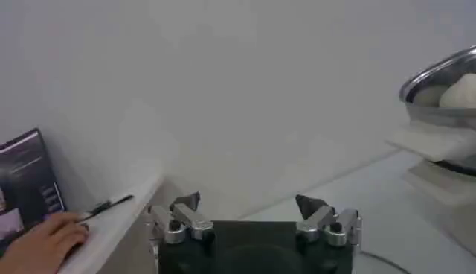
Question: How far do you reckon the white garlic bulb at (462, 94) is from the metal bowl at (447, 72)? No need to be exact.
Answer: 5 cm.

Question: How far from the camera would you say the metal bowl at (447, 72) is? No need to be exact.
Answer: 37 cm.

